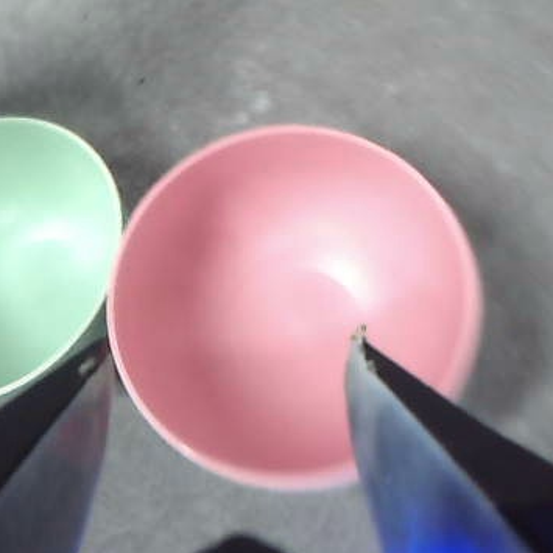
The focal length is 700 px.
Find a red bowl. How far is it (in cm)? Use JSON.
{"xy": [292, 295], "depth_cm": 36.4}
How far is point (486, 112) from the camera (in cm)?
39.1
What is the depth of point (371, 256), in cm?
33.9
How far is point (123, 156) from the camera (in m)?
0.431
